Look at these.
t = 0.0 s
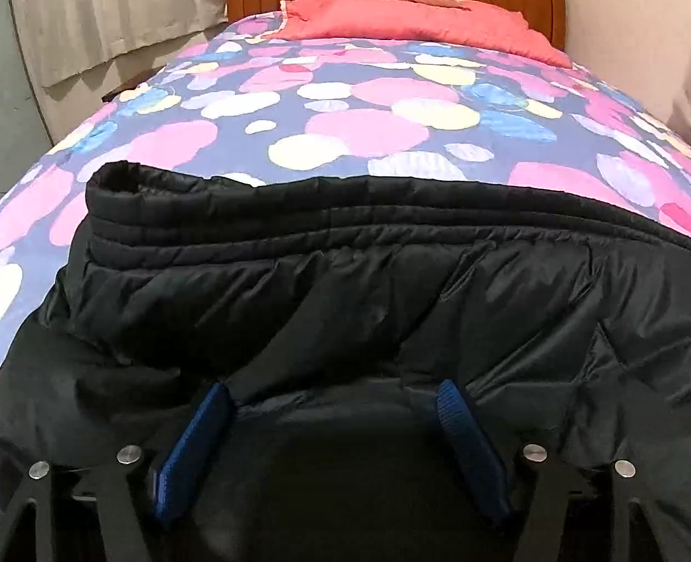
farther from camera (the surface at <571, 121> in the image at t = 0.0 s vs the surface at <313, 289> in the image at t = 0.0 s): surface at <571, 121> in the image at t = 0.0 s
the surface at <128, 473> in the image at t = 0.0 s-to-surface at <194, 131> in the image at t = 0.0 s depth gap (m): 0.277
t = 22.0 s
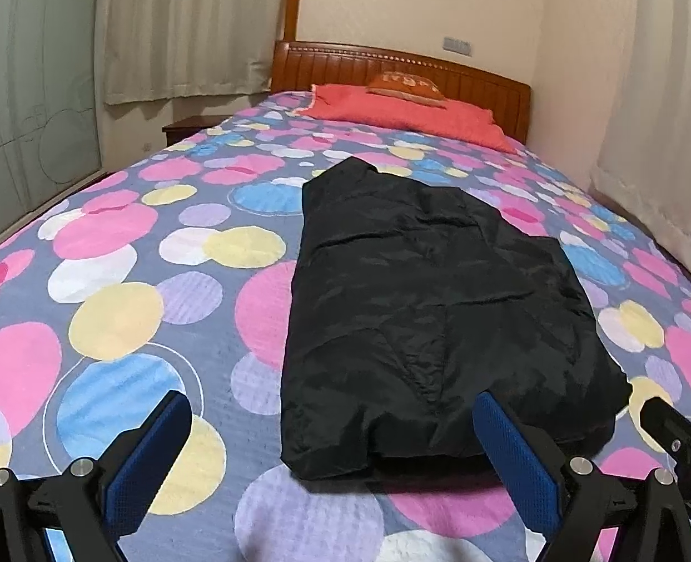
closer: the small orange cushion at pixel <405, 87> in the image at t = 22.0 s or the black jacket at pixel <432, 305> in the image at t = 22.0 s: black jacket
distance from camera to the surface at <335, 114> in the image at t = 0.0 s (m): 0.341
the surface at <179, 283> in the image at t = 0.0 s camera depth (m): 0.118
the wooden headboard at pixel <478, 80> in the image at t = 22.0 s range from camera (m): 1.564
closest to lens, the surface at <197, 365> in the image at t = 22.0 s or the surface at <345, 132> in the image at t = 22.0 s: surface at <197, 365> in the image at t = 22.0 s
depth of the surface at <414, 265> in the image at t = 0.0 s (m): 0.128
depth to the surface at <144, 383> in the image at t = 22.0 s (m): 0.225
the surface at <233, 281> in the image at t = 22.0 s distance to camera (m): 0.344
